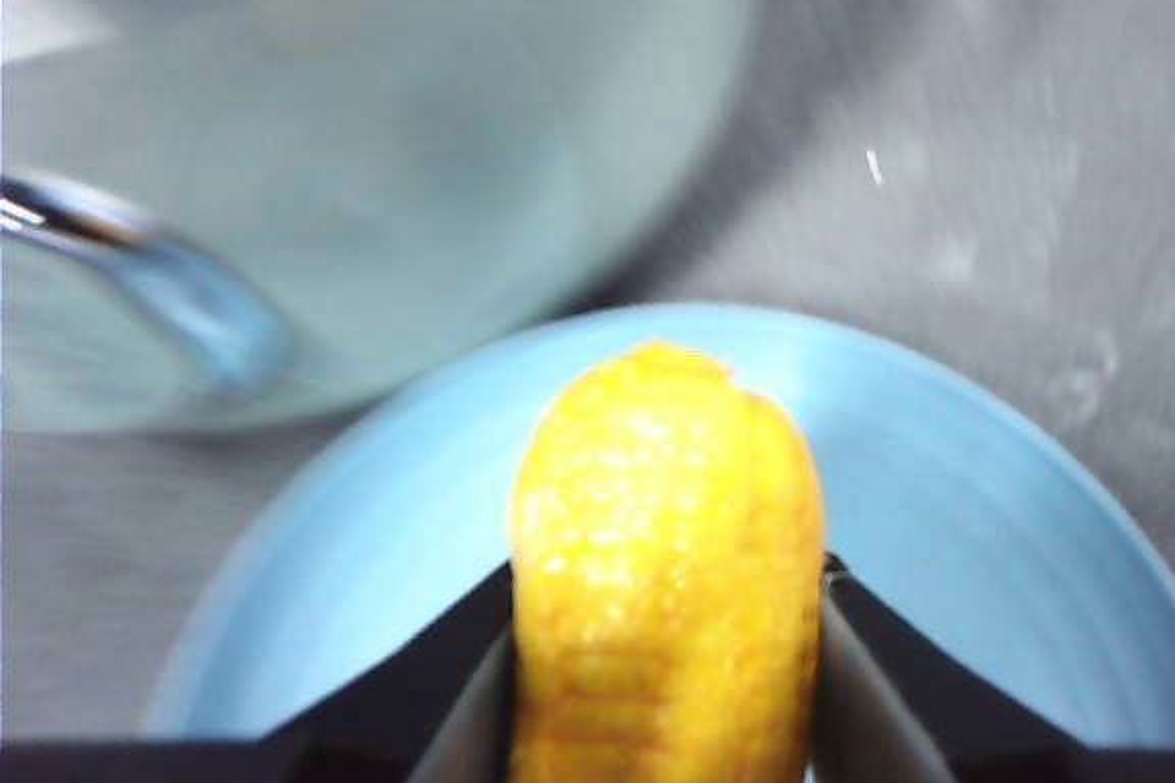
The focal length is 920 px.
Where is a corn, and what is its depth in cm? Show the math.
Location: (668, 523)
Edges: (515, 611), (817, 621)
Size in the image = √((817 − 515)² + (621 − 611)²) = 302 px
True size ≈ 3.3 cm
Depth = focal length × true size ÷ size in the image = 920 × 3.3 ÷ 302 = 10.1 cm
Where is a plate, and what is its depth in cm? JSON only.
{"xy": [967, 518], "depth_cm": 19.6}
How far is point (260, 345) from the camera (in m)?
0.17
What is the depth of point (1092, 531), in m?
0.18
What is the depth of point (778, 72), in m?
0.26
